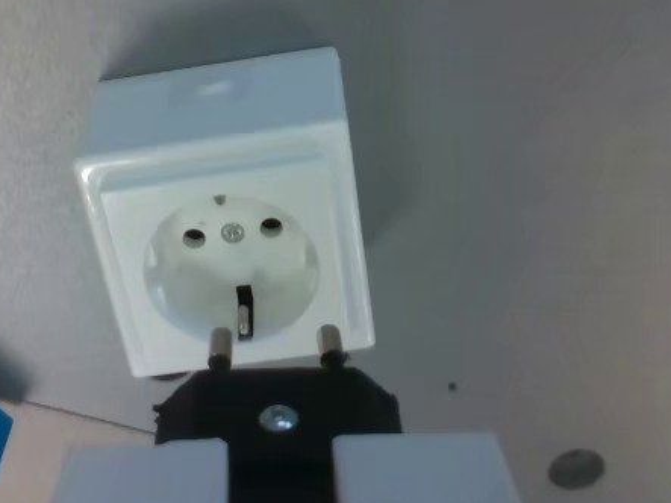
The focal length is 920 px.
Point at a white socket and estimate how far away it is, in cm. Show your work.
Position in the image: (215, 174)
Endpoints: (93, 232), (354, 196)
Size in the image = √((354 − 93)² + (232 − 196)²) = 263 px
Physical size ≈ 5.9 cm
Depth = focal length × physical size / size in the image = 920 × 5.9 / 263 = 20.6 cm
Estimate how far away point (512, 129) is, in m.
0.244
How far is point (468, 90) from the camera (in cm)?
23.8
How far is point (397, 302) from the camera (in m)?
0.271
